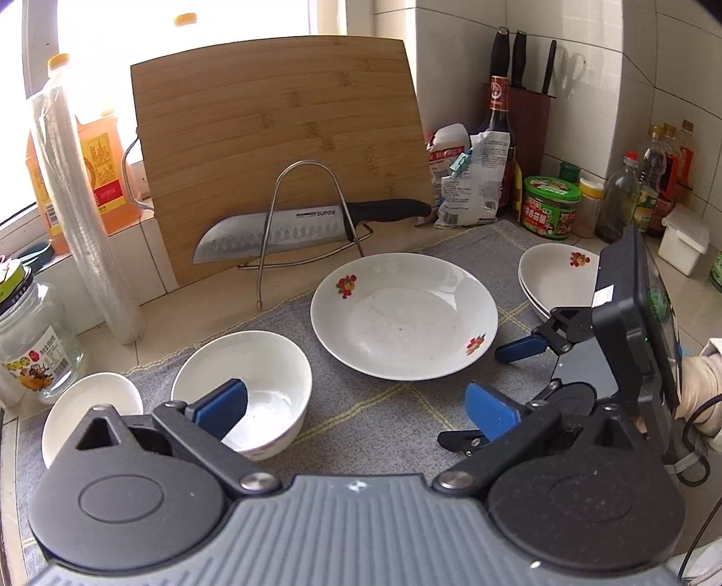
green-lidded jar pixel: (x=551, y=208)
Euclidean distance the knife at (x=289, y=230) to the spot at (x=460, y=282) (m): 0.194
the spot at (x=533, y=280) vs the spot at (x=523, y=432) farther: spot at (x=533, y=280)
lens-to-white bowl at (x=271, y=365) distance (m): 0.269
